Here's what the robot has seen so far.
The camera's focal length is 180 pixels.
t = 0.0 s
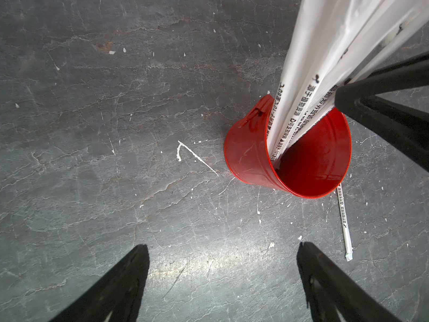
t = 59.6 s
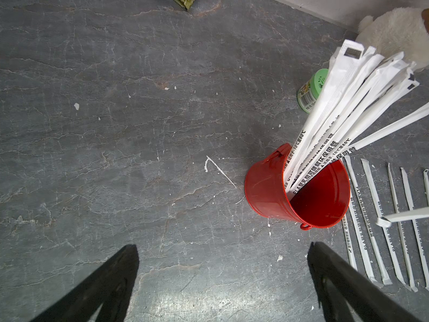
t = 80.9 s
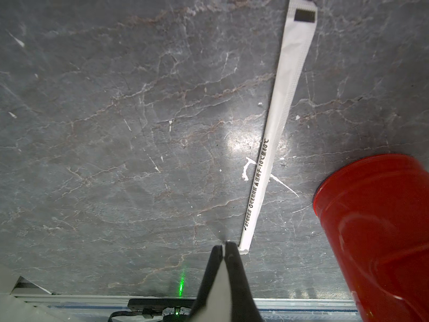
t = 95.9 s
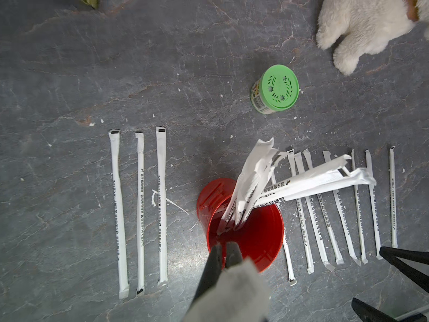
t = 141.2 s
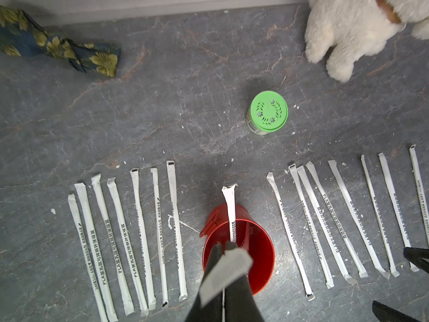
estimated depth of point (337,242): 351 mm
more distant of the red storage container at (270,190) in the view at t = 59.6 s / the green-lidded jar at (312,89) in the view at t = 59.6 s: the green-lidded jar
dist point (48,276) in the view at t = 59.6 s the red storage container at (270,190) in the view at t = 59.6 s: 281 mm
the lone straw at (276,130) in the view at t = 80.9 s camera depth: 118 mm
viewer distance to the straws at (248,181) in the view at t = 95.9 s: 150 mm
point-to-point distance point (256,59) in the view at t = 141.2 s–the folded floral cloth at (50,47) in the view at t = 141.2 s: 370 mm
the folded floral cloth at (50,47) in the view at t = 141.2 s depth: 317 mm
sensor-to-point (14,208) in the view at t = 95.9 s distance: 258 mm
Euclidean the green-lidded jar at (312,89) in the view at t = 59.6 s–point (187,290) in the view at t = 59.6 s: 366 mm
